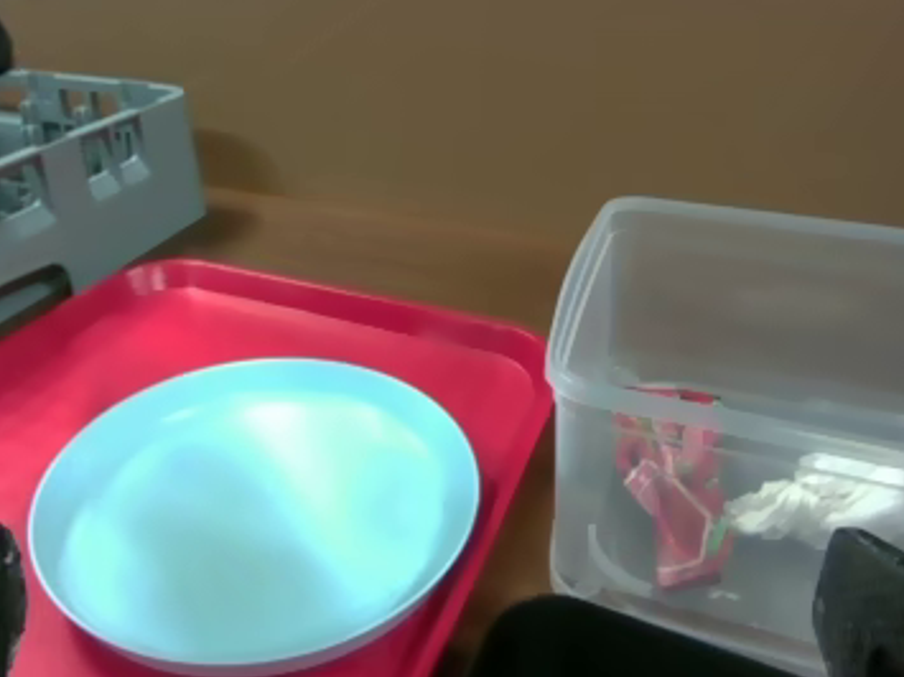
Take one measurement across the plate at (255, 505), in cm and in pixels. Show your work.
Real size: about 17.8 cm
Edge pixels: (31, 517), (474, 517)
Apparent size = 474 - 31 = 443 px
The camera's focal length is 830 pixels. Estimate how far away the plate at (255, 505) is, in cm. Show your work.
Distance = focal length * real size / apparent size = 830 * 17.8 / 443 = 33.3 cm
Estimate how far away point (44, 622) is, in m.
0.307
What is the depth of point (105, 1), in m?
0.688
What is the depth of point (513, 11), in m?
0.576
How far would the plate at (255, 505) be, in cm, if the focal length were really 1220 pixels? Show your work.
Distance = focal length * real size / apparent size = 1220 * 17.8 / 443 = 49.0 cm
